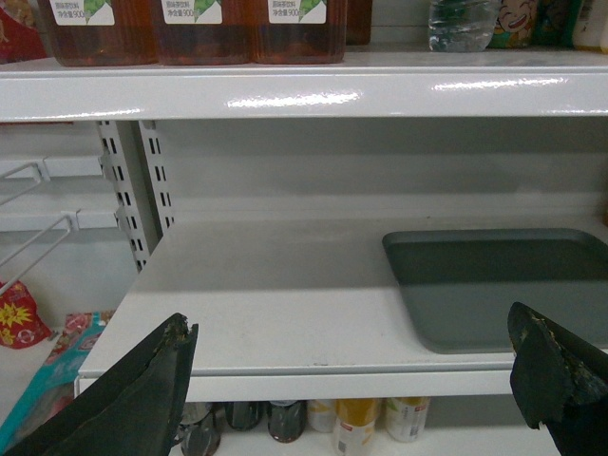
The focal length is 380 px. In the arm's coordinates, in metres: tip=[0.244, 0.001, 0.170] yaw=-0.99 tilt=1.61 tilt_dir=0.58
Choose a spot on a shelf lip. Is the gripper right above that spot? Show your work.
Shelf lip: at (406, 83)
Going straight down, the gripper lands: below the image
Offset right in the image ≈ 0.052 m
Offset up in the image ≈ 0.185 m
Image right, in the arm's axes = (cos(yaw), sin(yaw)) = (cos(-0.99), sin(-0.99)) = (0.549, -0.836)
Image up, in the arm's axes = (-sin(yaw), cos(yaw)) = (0.836, 0.549)
Move = offset right · image right + offset up · image up = 0.052 · (0.549, -0.836) + 0.185 · (0.836, 0.549) = (0.183, 0.058) m
Target = tip + move = (0.244, 0.001) + (0.183, 0.058) = (0.427, 0.059) m
Length of the move = √(0.183² + 0.058²) = 0.192 m
Lined up (within 0.02 m)? 0.192 ≥ 0.02, so no
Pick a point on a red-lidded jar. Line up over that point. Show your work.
Red-lidded jar: at (91, 32)
Going straight down, the gripper lands: below the image
Offset right in the image ≈ -0.164 m
Offset up in the image ≈ 0.229 m
Image right, in the arm's axes = (cos(yaw), sin(yaw)) = (cos(-0.99), sin(-0.99)) = (0.549, -0.836)
Image up, in the arm's axes = (-sin(yaw), cos(yaw)) = (0.836, 0.549)
Move = offset right · image right + offset up · image up = -0.164 · (0.549, -0.836) + 0.229 · (0.836, 0.549) = (0.101, 0.263) m
Target = tip + move = (0.244, 0.001) + (0.101, 0.263) = (0.345, 0.264) m
Length of the move = √(0.101² + 0.263²) = 0.282 m
Lined up before the move (within 0.02 m)? 0.282 ≥ 0.02, so no
